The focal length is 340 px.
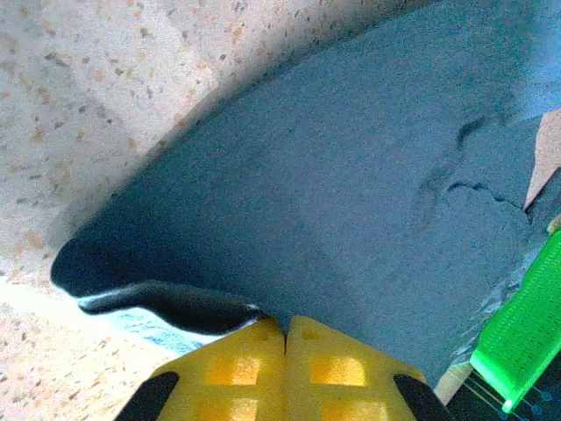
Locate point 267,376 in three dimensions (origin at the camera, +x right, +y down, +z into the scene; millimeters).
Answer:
(-2, 31, 63)

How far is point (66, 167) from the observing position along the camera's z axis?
0.345 ft

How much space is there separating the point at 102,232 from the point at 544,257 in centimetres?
75.7

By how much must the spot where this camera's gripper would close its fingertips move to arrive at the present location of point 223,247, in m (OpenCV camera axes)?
(-0.027, -0.017, 0.063)

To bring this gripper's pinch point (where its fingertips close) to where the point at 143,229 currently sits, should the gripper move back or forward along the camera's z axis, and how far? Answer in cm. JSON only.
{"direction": "forward", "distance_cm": 3.6}

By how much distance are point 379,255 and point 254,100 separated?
6.26 inches

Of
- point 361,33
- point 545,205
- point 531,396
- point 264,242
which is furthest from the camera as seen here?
point 531,396

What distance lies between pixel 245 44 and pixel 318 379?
0.11m

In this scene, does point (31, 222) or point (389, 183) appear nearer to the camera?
point (31, 222)

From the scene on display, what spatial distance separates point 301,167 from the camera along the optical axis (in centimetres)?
16.3

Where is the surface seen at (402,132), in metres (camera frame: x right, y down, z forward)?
(0.071, -0.045, 0.198)

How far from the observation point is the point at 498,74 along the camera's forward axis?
0.683ft

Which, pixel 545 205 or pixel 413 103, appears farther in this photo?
pixel 545 205

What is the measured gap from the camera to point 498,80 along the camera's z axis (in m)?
0.21

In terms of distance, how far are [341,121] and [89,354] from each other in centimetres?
15.1

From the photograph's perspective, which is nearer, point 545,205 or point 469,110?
point 469,110

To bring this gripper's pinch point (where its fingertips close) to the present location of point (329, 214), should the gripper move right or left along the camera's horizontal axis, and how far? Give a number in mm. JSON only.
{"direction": "right", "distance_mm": 26}

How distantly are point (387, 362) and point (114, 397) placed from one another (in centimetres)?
14.7

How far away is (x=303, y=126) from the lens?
0.498ft

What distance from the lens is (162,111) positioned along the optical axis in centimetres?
11.5

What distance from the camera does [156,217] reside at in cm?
13.0

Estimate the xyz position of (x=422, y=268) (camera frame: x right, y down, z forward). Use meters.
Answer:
(0.128, 0.053, 0.305)

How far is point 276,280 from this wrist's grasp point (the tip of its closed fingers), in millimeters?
95

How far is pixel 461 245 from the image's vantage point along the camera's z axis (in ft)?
1.10

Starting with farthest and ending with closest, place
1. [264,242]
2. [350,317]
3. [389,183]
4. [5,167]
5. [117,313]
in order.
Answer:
[350,317] → [389,183] → [264,242] → [117,313] → [5,167]

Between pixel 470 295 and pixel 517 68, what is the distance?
1.062 feet

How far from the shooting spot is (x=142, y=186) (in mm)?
122
